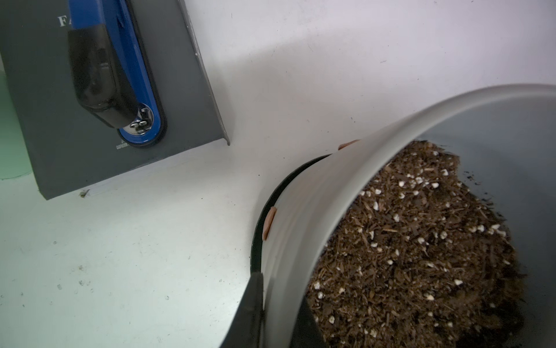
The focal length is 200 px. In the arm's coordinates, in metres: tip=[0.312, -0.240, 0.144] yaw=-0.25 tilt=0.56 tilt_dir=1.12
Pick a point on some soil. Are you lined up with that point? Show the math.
Soil: at (418, 279)
Going straight down, the gripper lands at: (274, 282)
Error right in the picture ≈ 0.096 m
Error up in the picture ≈ -0.014 m
Picture right, in the arm's axes = (cos(yaw), sin(yaw)) = (cos(-0.25), sin(-0.25)) = (0.969, -0.247)
Picture up, in the arm's axes = (-sin(yaw), cos(yaw)) = (0.247, 0.969)
Move = error right · picture right + error up · picture up = 0.096 · (0.969, -0.247) + (-0.014) · (0.247, 0.969) = (0.090, -0.037) m
Goal = tip + move = (0.312, -0.240) + (0.090, -0.037) = (0.402, -0.277) m
Length of the move = √(0.090² + (-0.037)²) = 0.097 m
Lined up (within 0.02 m)? 0.097 ≥ 0.02, so no
